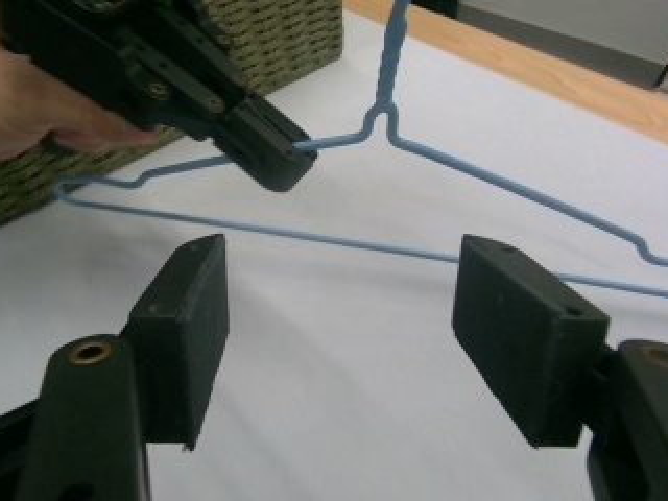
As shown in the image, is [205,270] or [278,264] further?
[278,264]

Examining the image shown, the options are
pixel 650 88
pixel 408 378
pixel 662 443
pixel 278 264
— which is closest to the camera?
pixel 662 443

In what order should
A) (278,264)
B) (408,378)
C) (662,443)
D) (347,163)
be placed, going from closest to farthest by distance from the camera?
(662,443) < (408,378) < (278,264) < (347,163)

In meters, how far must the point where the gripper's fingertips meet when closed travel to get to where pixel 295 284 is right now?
0.180

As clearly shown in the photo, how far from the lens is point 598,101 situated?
1.452ft

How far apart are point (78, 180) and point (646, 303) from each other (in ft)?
1.304

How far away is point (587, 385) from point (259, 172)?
0.482 ft

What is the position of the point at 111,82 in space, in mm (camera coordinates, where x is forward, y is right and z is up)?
(163, -83, 63)

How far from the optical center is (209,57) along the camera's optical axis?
0.636 feet

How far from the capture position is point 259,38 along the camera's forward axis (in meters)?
0.389

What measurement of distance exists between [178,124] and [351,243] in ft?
0.514

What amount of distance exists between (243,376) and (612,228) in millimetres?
249

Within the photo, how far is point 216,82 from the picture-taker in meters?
0.195

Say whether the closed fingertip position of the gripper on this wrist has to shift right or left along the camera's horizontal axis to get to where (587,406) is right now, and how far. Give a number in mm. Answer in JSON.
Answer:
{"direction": "right", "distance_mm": 41}

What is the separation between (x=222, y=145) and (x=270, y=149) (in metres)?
0.021

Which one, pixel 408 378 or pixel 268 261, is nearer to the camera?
pixel 408 378

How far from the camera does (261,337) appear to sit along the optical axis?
0.874ft

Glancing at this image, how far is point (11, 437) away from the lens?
6.1cm

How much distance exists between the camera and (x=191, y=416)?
0.246ft

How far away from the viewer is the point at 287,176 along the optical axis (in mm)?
190

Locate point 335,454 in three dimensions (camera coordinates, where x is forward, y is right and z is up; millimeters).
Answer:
(226, 0, -101)

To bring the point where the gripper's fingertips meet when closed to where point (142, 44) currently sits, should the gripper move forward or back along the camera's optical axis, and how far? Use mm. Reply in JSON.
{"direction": "forward", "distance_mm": 53}

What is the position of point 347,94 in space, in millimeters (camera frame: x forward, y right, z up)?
(422, 12, 144)

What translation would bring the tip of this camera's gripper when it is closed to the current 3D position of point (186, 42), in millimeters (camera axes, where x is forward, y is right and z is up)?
(76, -63, 95)

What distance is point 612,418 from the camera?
0.071 meters

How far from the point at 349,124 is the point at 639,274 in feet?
0.778

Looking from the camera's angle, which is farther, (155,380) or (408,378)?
(408,378)
